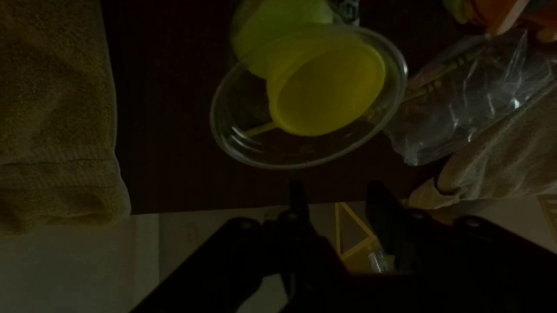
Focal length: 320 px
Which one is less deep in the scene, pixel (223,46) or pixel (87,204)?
Pixel (223,46).

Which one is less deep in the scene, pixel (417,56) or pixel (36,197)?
Pixel (417,56).

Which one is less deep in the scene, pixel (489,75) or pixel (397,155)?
Pixel (489,75).

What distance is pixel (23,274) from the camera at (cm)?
~135 centimetres.

